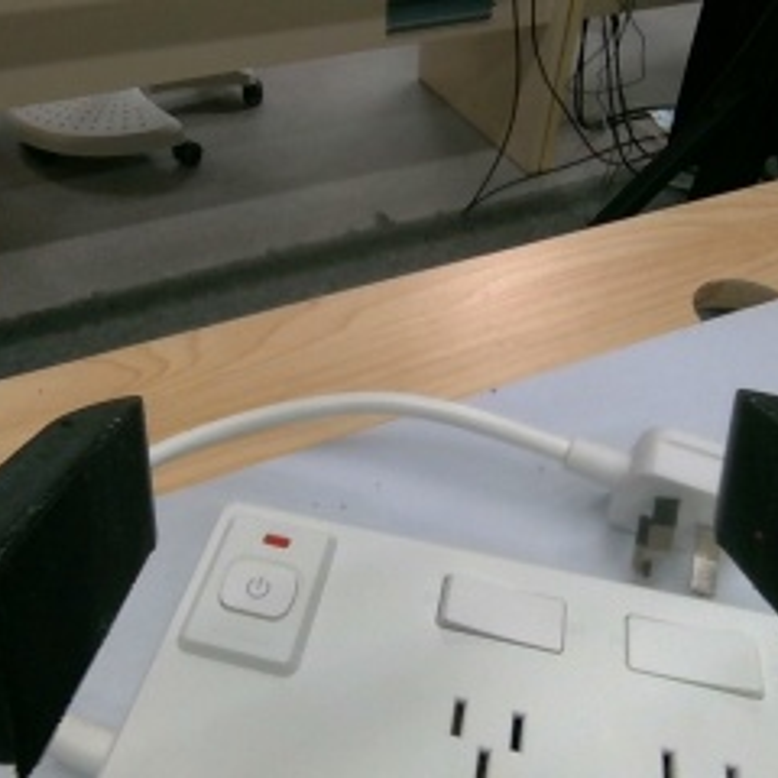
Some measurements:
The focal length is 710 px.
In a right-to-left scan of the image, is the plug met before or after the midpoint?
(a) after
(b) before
b
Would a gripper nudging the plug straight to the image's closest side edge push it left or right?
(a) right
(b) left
a
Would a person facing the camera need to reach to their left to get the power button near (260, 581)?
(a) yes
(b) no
b
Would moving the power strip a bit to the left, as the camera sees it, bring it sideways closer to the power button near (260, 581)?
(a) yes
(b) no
a
